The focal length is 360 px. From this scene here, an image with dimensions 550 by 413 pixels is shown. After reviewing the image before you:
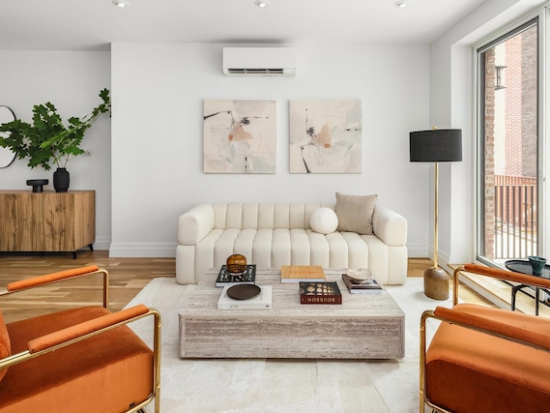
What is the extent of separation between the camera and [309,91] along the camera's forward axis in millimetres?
4512

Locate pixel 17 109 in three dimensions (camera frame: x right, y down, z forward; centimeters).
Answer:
(-342, -129, 492)

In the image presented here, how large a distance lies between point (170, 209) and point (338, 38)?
9.68 ft

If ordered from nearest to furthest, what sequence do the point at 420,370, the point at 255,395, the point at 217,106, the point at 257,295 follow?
the point at 420,370 → the point at 255,395 → the point at 257,295 → the point at 217,106

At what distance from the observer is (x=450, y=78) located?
3922 millimetres

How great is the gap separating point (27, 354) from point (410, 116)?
14.8ft

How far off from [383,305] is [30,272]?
12.3 ft

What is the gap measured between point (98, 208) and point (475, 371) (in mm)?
4875

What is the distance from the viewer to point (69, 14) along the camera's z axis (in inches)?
149

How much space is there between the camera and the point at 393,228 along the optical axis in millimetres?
3359

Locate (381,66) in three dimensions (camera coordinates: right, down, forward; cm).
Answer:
(134, -176, 450)

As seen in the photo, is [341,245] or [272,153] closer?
[341,245]

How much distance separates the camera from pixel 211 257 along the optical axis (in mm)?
3409

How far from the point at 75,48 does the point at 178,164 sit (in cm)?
207

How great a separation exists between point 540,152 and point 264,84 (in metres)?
3.02

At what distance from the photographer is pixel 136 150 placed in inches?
181

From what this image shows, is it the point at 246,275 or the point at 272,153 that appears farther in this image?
the point at 272,153

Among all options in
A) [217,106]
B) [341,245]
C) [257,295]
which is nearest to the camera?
[257,295]

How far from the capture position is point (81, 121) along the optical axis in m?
4.84

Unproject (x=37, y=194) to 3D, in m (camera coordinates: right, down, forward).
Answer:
(-2.82, -0.14, 4.38)

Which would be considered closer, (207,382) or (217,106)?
(207,382)

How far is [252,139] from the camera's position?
4.51 metres

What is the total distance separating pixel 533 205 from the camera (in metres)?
3.02
